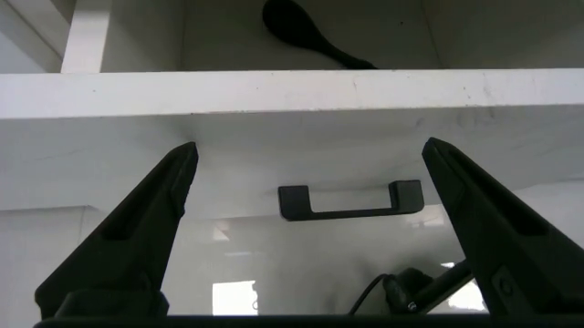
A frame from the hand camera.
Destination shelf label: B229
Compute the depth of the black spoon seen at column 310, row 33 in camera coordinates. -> 32.2 centimetres.
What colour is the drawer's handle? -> Black
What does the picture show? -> A gripper's two black fingers are in front of an open white drawer with a dark handle and a black spoon-like utensil inside.
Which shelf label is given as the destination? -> The destination shelf label is B229.
